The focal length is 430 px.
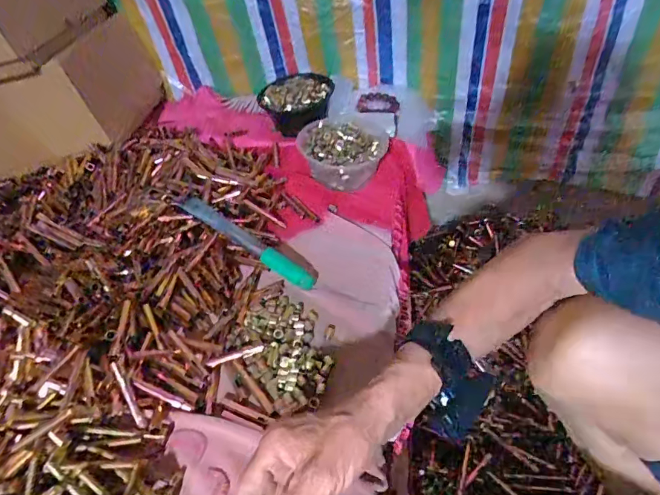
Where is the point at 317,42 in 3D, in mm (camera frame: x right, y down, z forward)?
(-29, -462, 973)

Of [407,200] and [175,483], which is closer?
[175,483]

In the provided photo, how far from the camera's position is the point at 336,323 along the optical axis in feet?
1.932

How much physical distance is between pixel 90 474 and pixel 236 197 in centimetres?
43.8

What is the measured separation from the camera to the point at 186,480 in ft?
1.493

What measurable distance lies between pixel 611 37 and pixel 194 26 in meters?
0.892

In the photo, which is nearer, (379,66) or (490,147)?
(379,66)

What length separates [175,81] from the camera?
1.059 m

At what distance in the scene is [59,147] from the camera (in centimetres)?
87.1

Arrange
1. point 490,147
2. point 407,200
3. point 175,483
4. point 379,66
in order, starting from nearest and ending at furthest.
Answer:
point 175,483 < point 379,66 < point 490,147 < point 407,200

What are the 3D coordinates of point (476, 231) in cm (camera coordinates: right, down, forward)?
(39.7, -4.2, 117.1)

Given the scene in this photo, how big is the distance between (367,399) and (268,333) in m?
0.240

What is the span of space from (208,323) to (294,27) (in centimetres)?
68.3

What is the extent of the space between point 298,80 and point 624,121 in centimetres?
80.3

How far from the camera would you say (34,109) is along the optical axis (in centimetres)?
82.5

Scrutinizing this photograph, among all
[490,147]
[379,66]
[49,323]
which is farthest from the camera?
[490,147]

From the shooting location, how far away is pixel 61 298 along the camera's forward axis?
1.962 ft

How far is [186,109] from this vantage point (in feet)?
3.462

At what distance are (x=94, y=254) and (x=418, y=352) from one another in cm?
51.7

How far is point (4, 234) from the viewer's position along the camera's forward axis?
0.701 m

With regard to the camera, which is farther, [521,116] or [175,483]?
[521,116]

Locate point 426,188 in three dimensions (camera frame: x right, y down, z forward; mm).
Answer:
(267, -162, 1199)

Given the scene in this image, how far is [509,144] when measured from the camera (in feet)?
3.592
